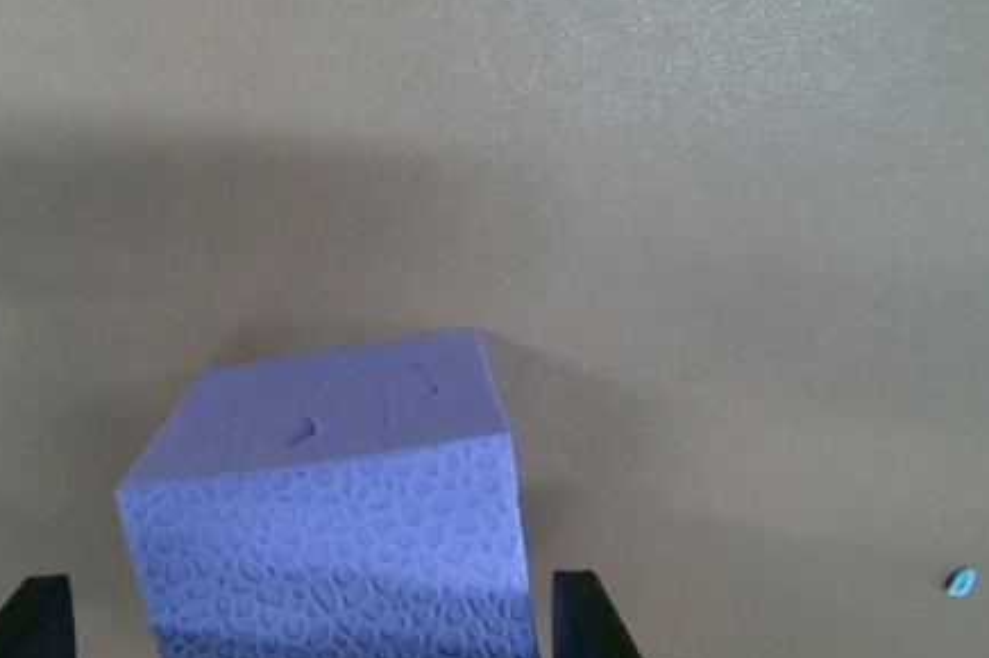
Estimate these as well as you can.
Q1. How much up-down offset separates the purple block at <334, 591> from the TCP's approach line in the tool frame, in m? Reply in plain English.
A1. For the arm to point straight at the purple block at <334, 591>, its up/down shift in the gripper's own frame is 0.017 m up.

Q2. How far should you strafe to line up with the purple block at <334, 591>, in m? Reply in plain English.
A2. For the fingers to line up with the purple block at <334, 591>, the hand should shift 0.005 m right.

